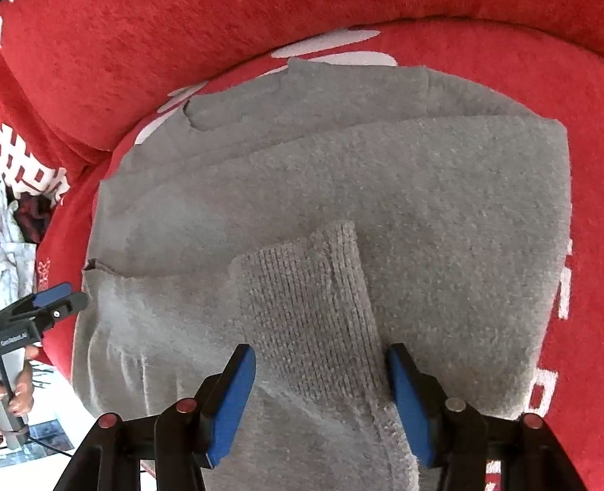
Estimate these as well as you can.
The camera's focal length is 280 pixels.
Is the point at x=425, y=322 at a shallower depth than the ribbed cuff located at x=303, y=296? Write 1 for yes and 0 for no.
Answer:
1
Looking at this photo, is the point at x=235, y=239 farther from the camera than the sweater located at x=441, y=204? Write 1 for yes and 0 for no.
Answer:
1
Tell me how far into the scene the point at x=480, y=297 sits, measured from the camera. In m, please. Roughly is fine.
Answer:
0.10 m.
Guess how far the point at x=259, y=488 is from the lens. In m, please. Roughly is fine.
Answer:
0.12 m.
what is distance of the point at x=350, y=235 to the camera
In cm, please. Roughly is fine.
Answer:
13 cm.
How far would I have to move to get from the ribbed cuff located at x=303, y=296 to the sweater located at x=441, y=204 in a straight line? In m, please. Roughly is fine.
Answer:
0.08 m.
